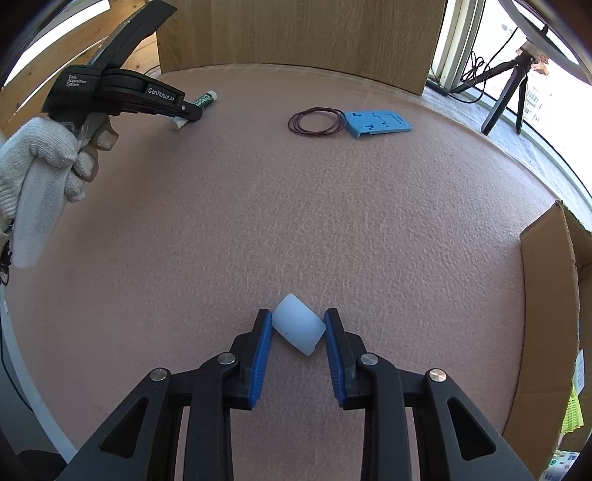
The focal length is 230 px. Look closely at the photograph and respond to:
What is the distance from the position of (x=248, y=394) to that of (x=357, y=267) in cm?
10.0

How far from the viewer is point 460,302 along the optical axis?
4.99 inches

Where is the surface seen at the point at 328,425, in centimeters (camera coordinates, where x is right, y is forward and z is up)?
(1.7, 10.2, -9.5)

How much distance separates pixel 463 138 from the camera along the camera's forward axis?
0.20m

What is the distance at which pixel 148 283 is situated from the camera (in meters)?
0.14

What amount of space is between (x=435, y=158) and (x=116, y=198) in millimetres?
323

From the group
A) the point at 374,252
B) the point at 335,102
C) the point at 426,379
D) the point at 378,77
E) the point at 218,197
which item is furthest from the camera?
the point at 378,77

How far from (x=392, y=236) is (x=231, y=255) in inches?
4.31

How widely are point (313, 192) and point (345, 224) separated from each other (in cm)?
3.5

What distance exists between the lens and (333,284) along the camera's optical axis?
0.443 ft

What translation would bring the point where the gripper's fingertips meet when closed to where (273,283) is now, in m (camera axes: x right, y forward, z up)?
(-0.015, 0.007, 0.020)

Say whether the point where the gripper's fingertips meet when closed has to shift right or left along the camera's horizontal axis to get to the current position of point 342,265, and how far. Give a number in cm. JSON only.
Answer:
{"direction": "right", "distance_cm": 2.7}

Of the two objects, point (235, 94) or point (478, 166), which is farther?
point (235, 94)

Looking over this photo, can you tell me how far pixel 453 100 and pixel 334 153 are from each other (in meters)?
0.32

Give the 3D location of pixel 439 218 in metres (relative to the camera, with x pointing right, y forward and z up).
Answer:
(0.112, 0.153, 0.030)

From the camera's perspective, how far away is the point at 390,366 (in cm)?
7.2

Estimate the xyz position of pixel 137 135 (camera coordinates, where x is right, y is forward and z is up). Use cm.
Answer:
(-21.3, 21.4, 16.0)

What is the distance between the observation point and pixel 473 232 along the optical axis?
0.487ft

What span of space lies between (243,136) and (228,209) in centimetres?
8.8

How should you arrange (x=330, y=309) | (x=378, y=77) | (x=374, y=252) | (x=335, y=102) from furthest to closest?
1. (x=378, y=77)
2. (x=335, y=102)
3. (x=374, y=252)
4. (x=330, y=309)

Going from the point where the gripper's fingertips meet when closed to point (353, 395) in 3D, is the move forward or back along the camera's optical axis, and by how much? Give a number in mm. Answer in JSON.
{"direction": "back", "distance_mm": 65}

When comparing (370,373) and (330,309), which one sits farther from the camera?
(330,309)

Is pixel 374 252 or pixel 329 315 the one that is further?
pixel 374 252

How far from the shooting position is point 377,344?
120mm

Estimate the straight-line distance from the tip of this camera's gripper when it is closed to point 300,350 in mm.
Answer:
20

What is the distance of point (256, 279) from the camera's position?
13.7 centimetres

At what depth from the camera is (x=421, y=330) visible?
0.399ft
